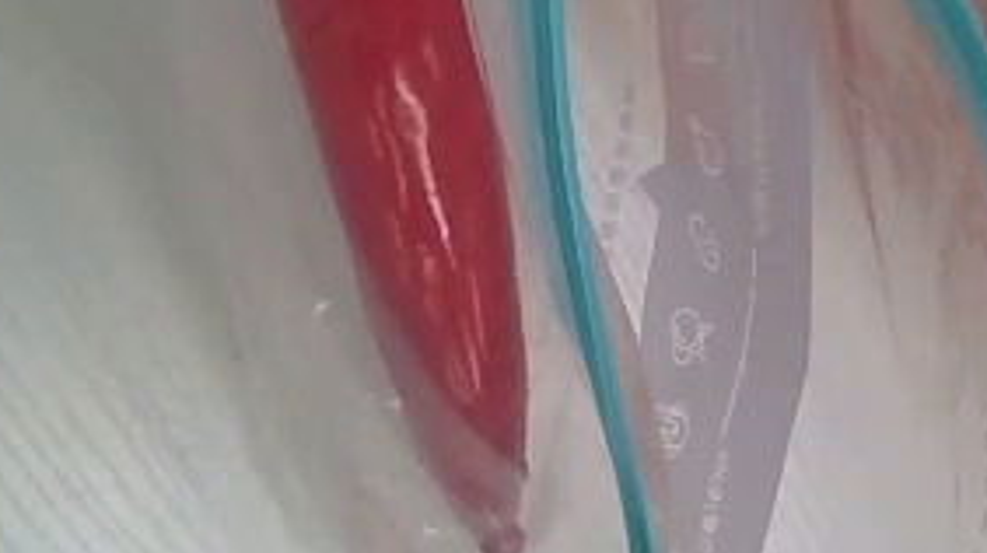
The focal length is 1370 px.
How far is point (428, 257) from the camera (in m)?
0.260
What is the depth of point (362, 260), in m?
0.269
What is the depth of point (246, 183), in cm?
27.4
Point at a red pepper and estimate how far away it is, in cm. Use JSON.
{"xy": [390, 96], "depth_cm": 24.6}
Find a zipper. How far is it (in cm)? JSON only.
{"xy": [565, 236], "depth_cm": 28.6}
